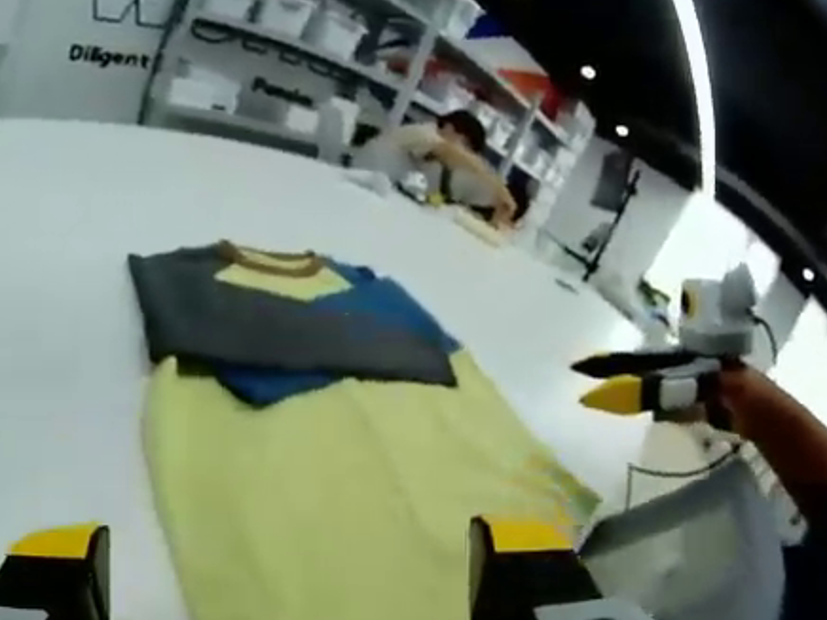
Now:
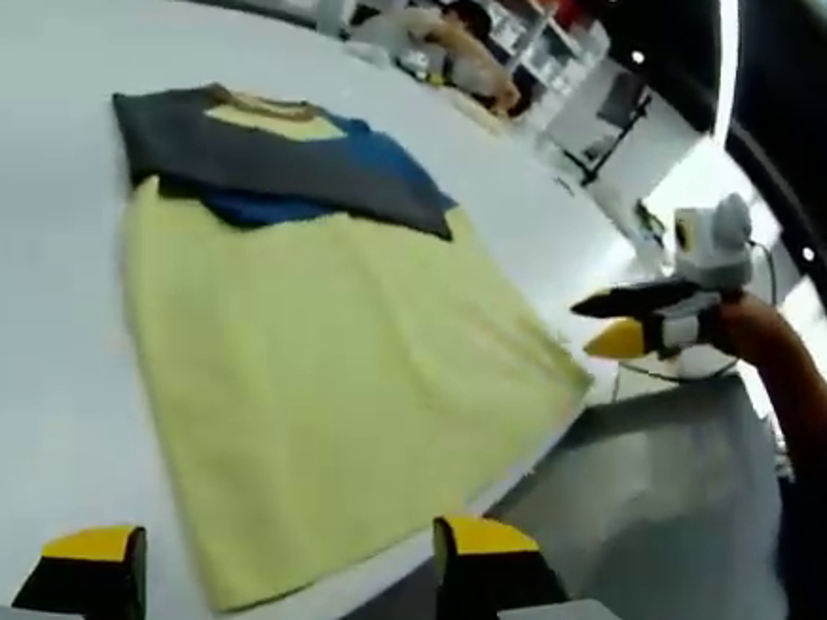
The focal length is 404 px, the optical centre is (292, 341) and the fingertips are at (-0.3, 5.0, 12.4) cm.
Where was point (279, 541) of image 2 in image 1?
out of view
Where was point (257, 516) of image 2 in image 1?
out of view
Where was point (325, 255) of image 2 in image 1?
[335, 425]
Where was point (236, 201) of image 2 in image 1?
[249, 378]
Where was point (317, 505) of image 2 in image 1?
out of view
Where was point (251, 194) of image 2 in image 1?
[263, 368]
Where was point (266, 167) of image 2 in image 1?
[276, 338]
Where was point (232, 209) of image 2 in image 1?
[246, 386]
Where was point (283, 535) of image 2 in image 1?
out of view
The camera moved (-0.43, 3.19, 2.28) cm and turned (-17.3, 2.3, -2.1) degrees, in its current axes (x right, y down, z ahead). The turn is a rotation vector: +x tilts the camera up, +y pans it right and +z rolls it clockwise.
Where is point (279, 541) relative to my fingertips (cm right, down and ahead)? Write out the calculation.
Match in image 1: out of view, so can't triangulate
Depth by eye ≈ 14.9 cm
Right of the camera ≈ -0.5 cm
Down from the camera ≈ 8.1 cm
From the fingertips = (right, down, depth) − fingertips = (-0.5, 8.1, 14.9) − (-0.3, 5.0, 12.4) = (-0.2, 3.1, 2.5) cm
If I closed now, would that point be between the fingertips? no
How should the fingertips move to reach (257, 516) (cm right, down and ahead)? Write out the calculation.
Match in image 1: out of view, so can't triangulate
Depth by eye ≈ 15.2 cm
Right of the camera ≈ -1.4 cm
Down from the camera ≈ 7.1 cm
From the fingertips = (right, down, depth) − fingertips = (-1.4, 7.1, 15.2) − (-0.3, 5.0, 12.4) = (-1.1, 2.1, 2.8) cm
If I closed now, would that point be between the fingertips? no
